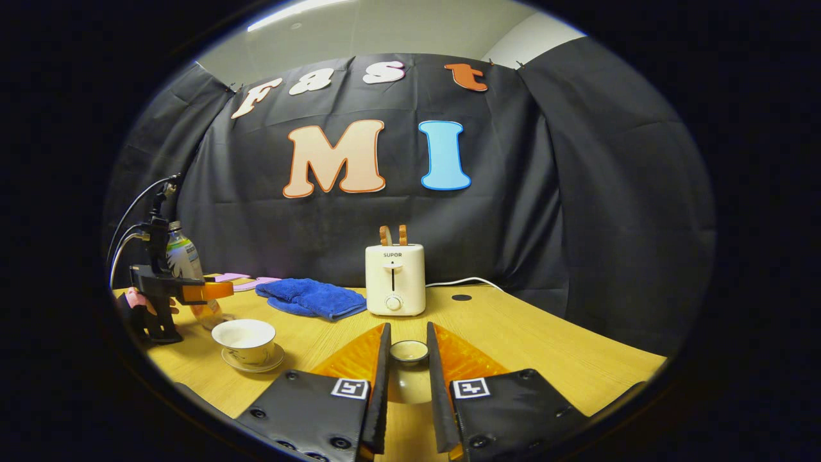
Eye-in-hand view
viewer distance to the white toaster: 42.4 cm
object width the white toaster: 13.1 cm
the white toaster at 394,262 to the blue cloth at 306,297 dist: 25.8 cm
the blue cloth z distance from camera: 45.3 cm
